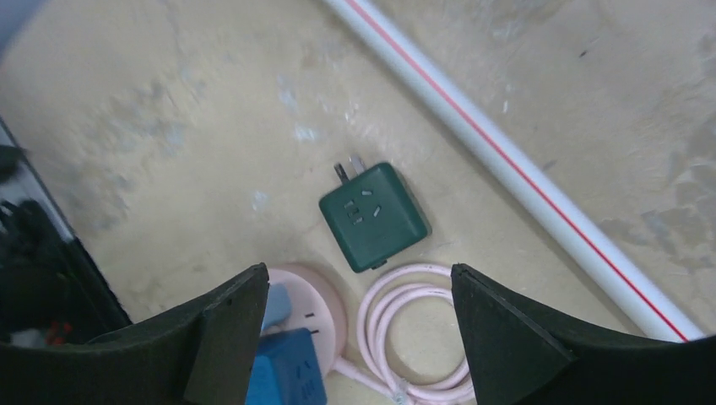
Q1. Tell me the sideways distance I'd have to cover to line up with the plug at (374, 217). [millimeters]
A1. 8 millimeters to the right.

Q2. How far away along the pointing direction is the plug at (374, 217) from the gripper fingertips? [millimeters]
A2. 75 millimeters.

